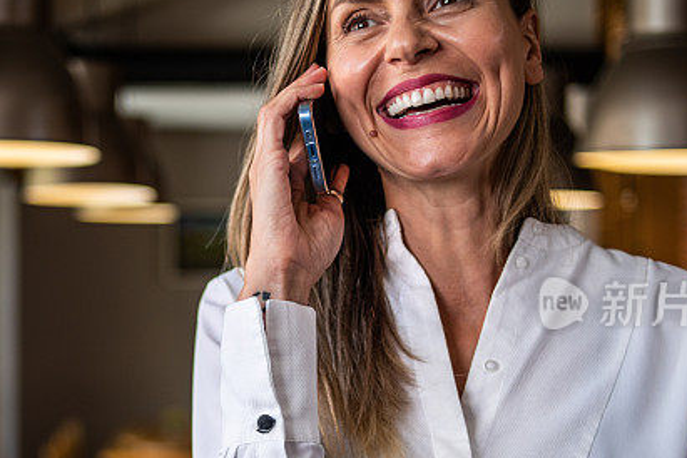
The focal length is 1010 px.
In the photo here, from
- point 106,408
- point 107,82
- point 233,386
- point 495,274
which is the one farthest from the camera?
point 106,408

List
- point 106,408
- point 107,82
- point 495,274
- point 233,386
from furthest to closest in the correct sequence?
1. point 106,408
2. point 107,82
3. point 495,274
4. point 233,386

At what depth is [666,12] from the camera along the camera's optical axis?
1.68 meters

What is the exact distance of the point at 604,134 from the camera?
174 centimetres

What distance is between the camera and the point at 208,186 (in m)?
9.09

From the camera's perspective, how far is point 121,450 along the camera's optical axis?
21.7 feet

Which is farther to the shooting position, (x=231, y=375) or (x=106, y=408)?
(x=106, y=408)

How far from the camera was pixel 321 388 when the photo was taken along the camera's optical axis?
100cm

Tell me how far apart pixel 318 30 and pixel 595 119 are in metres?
0.91

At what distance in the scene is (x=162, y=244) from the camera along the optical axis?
894 centimetres

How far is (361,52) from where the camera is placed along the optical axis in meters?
0.97

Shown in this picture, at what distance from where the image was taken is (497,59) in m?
0.95

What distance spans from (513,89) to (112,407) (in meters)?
7.98

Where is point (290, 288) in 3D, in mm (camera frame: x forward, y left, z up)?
(935, 50, -55)

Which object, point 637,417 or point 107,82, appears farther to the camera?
point 107,82

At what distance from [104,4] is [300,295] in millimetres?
4927

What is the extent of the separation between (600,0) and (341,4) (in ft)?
13.5

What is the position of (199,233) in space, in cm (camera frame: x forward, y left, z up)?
(891, 127, -4)

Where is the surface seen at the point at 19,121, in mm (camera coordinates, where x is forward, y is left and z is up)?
(1788, 581, 194)

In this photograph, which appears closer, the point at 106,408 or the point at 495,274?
the point at 495,274

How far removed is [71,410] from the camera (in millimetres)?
8276

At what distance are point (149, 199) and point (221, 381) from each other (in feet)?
9.45

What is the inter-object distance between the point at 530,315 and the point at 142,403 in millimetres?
7940
